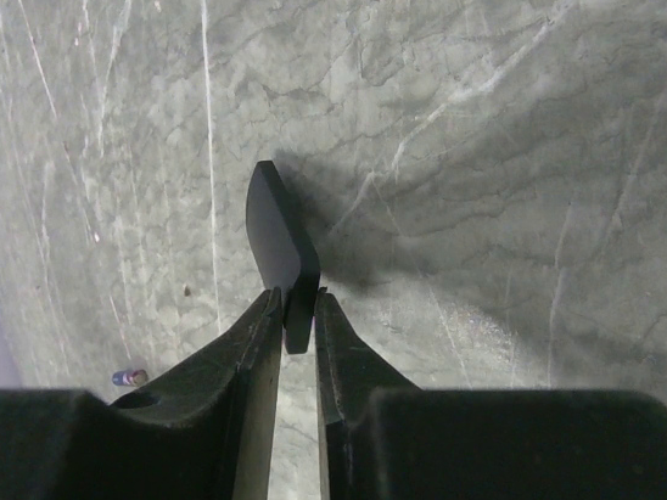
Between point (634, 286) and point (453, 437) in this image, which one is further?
point (634, 286)

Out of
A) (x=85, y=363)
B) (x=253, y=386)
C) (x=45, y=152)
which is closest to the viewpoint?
(x=253, y=386)

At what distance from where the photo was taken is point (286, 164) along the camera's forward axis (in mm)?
179

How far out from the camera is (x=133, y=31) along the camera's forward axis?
226 millimetres

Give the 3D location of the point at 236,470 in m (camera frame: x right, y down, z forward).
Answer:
(-0.014, 0.031, 0.075)

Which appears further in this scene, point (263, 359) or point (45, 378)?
point (45, 378)

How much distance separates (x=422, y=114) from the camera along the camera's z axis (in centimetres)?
13.5

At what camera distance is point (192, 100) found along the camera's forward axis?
20.8cm

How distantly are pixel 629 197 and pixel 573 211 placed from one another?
1.2 centimetres

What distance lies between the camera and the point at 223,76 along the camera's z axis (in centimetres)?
18.9

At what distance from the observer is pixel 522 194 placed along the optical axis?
0.400ft

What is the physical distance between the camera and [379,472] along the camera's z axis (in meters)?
0.033

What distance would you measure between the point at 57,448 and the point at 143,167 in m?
0.245

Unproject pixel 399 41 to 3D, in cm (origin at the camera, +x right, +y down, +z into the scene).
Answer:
(1.7, -5.3, 13.3)

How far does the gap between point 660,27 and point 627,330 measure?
0.199ft

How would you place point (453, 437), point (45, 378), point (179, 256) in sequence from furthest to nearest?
1. point (45, 378)
2. point (179, 256)
3. point (453, 437)

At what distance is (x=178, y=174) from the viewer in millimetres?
234

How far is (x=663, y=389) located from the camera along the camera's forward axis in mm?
113

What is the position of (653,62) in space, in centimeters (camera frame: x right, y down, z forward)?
(5.8, -3.4, 9.6)

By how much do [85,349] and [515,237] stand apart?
0.407 m

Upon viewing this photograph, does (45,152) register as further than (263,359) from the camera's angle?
Yes

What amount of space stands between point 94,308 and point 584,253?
0.358 metres

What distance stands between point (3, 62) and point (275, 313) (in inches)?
14.59
